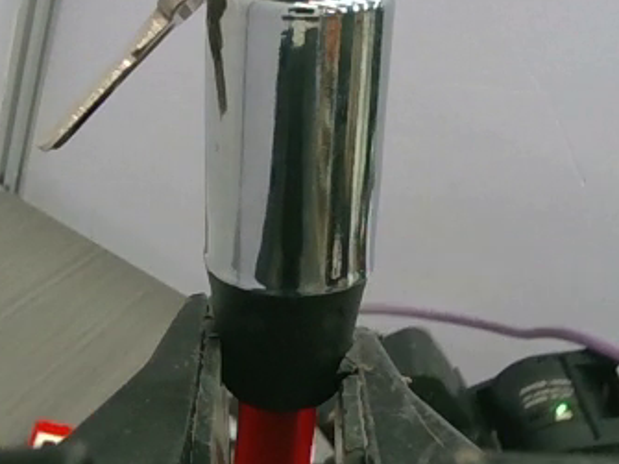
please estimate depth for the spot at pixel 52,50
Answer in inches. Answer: Its depth is about 35.8 in.
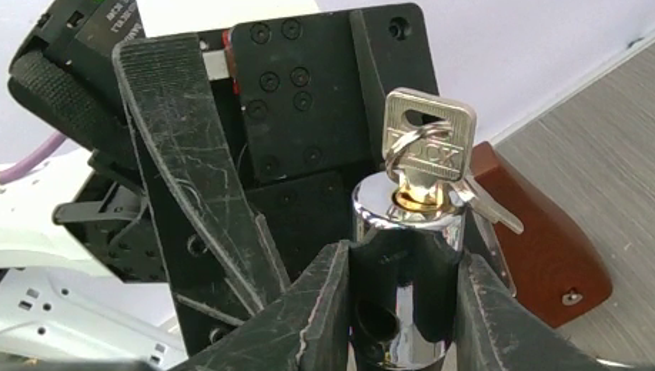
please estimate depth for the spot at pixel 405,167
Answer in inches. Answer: Its depth is about 4.9 in.
